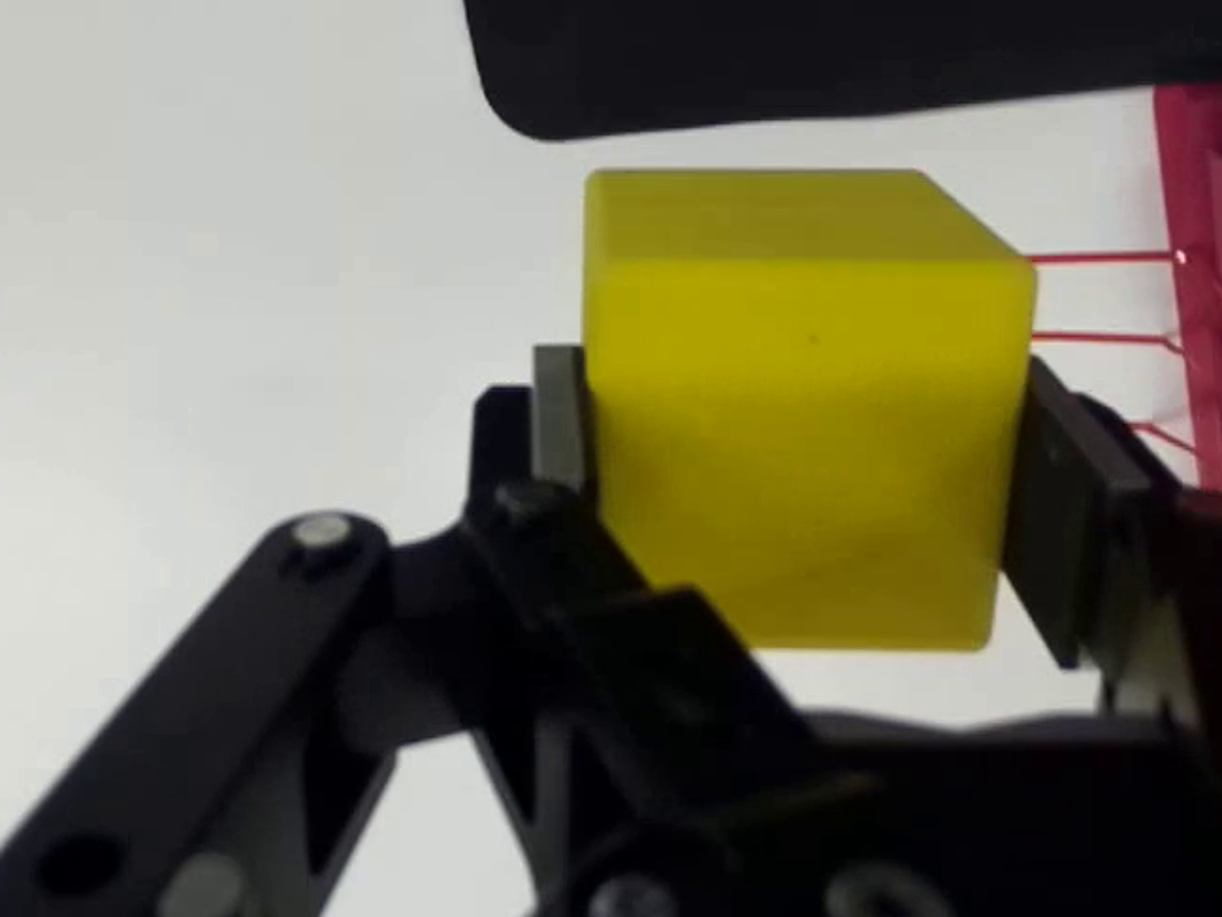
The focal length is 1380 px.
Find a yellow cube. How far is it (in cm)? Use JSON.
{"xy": [814, 405], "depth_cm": 15.6}
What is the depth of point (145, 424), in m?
0.422
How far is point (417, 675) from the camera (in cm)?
12.5
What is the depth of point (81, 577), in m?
0.457
